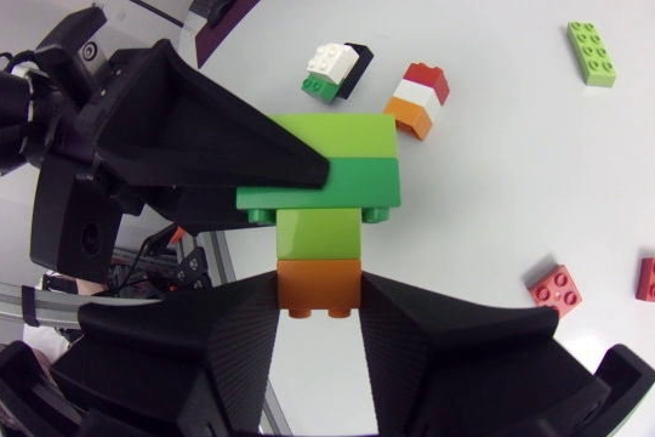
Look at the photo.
<question>With an aperture of 0.7 centimeters, is the gripper wide enough for the green brick at pixel column 318, row 232? Write 1 for yes and 0 for no.</question>
<answer>0</answer>
<question>How must the orange brick at pixel column 318, row 283 translate in the camera frame (left/right, up/down, forward/back) to arrive where the lime brick at pixel column 346, row 135 is? (Unit: centimeters)</question>
<answer>1.1 centimeters right; 5.6 centimeters up; 0.5 centimeters forward</answer>
<question>To be placed on the lime brick at pixel column 346, row 135, does the green brick at pixel column 318, row 232 have to go down or up in the frame?</question>
<answer>up</answer>
